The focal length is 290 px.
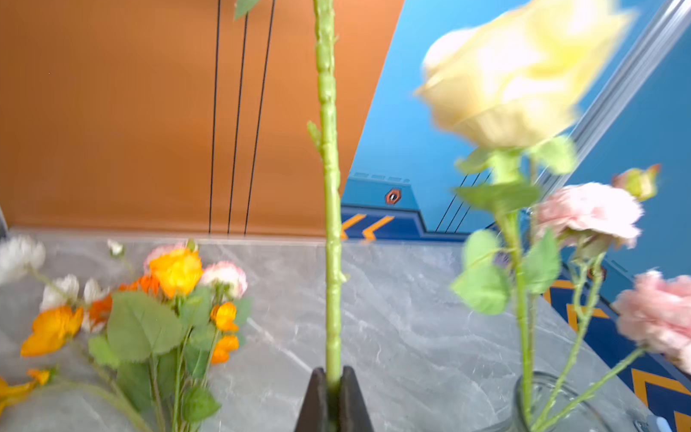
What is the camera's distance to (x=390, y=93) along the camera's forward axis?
22.19 inches

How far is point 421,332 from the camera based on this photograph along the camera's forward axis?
1.838ft

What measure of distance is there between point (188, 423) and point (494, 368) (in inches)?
20.28

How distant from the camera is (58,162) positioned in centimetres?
44.4

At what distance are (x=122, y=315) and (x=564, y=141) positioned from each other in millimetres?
429

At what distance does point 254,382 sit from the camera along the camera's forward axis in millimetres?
396

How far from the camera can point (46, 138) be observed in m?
0.421

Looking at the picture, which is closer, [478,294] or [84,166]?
[478,294]

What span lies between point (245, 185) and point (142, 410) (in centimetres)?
37.1

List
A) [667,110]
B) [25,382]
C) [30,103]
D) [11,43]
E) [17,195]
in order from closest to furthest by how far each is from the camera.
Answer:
[25,382] → [11,43] → [30,103] → [17,195] → [667,110]

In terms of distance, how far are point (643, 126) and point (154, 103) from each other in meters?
1.000

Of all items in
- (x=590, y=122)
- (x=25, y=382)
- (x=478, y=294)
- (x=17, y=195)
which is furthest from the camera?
(x=590, y=122)

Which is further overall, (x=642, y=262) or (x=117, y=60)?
(x=642, y=262)

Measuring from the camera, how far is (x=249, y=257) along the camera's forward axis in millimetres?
570

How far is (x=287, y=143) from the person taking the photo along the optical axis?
555mm

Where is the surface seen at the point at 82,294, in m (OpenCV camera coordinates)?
(-0.392, 0.110, 0.412)

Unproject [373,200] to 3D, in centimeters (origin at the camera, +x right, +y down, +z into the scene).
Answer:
(6.5, -3.4, 70.8)

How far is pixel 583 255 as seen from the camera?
0.270 meters

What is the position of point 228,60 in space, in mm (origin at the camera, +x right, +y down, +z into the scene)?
(-183, -225, 442)

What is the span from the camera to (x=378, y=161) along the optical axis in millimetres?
648

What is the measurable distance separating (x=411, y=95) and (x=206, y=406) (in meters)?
0.575

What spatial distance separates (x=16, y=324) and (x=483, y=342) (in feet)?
2.468

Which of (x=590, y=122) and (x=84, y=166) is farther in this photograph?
(x=590, y=122)
